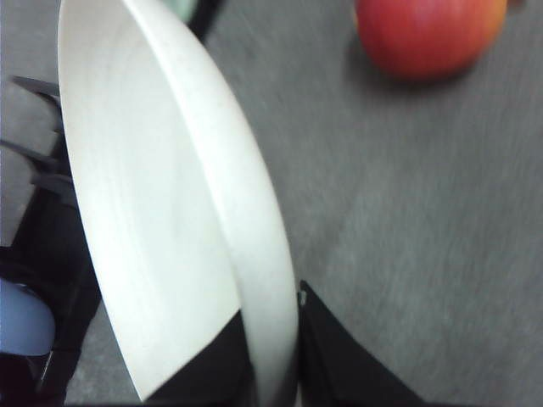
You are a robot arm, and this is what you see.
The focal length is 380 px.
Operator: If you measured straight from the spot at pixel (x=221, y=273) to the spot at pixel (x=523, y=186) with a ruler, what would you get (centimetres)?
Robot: 16.4
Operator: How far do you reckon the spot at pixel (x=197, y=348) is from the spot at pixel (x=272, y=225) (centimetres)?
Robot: 12.9
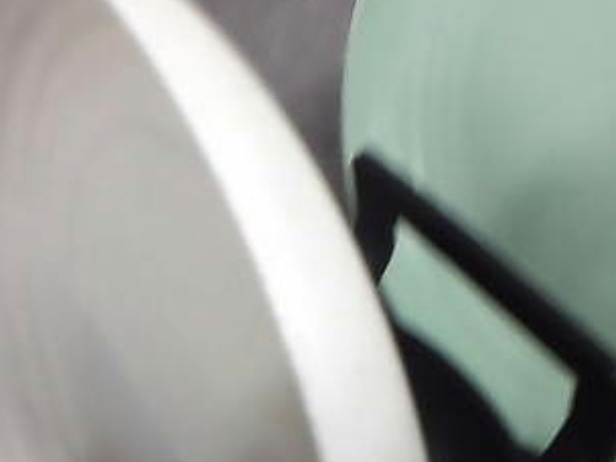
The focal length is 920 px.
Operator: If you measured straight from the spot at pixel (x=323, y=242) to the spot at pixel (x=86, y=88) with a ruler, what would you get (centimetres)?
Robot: 10.3
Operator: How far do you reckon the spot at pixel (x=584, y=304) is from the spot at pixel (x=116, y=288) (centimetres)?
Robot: 14.1
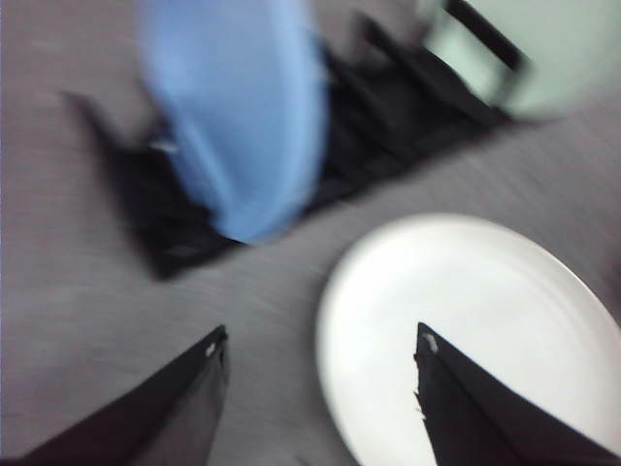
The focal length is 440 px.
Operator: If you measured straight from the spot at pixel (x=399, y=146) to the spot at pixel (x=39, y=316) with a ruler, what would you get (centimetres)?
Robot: 30.1
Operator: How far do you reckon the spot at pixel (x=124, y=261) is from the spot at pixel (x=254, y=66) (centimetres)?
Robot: 17.4
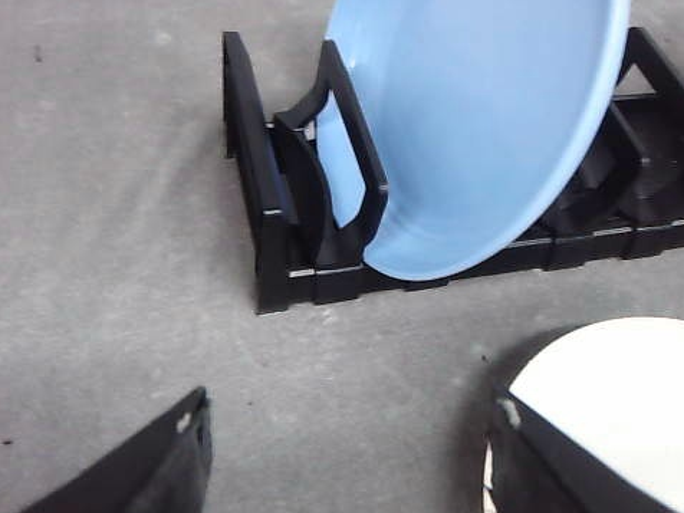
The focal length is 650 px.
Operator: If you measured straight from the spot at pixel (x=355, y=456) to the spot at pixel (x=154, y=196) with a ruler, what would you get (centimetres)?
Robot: 18.0
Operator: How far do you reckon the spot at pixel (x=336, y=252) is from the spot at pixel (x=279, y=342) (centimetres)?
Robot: 5.3
